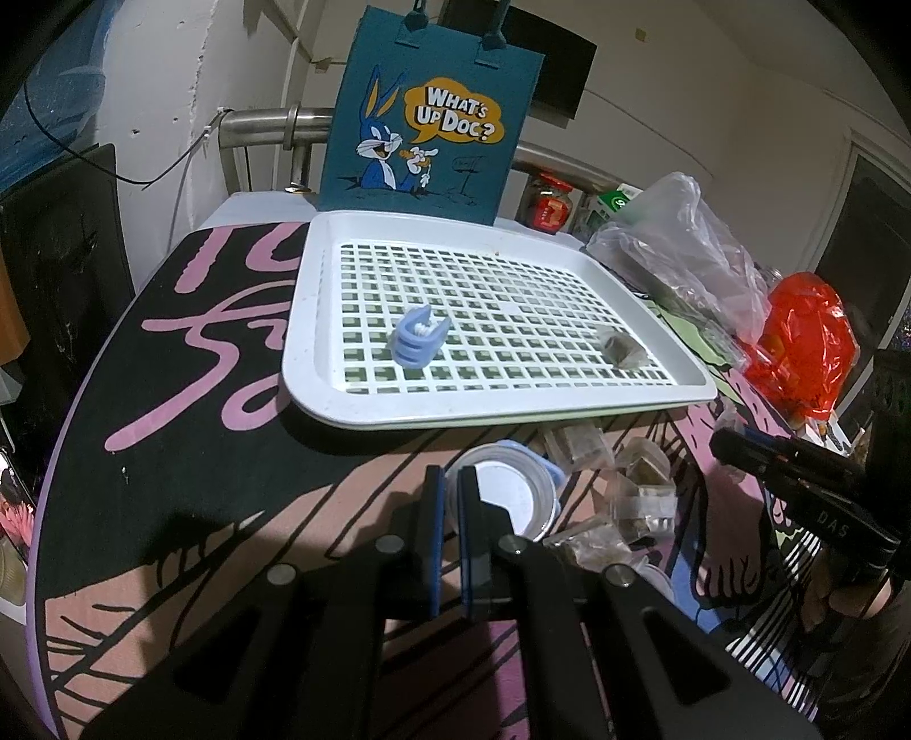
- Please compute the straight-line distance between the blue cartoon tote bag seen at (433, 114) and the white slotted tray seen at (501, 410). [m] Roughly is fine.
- roughly 0.43 m
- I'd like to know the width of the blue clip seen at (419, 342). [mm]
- roughly 27 mm
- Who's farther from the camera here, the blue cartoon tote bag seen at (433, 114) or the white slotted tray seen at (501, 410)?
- the blue cartoon tote bag
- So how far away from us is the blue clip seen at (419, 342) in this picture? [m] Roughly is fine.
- roughly 0.18 m
